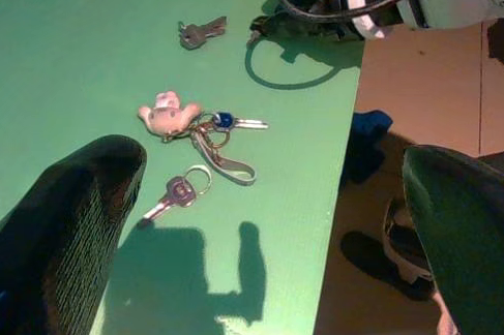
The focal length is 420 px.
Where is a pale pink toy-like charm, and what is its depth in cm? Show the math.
Position in the image: (166, 119)
Opposite edges: (150, 131), (180, 101)
Size in pixels = √((180 - 150)² + (131 - 101)²) = 42 px
Actual size ≈ 3.5 cm
Depth = focal length · actual size / size in pixels = 420 · 3.5 / 42 = 35.0 cm
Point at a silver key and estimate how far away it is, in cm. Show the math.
Position in the image: (224, 121)
Opposite edges: (212, 121), (263, 121)
Size in pixels = 263 - 212 = 51 px
Actual size ≈ 4.3 cm
Depth = focal length · actual size / size in pixels = 420 · 4.3 / 51 = 35.4 cm
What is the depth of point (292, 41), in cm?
39.8
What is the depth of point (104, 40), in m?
0.399
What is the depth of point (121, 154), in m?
0.092
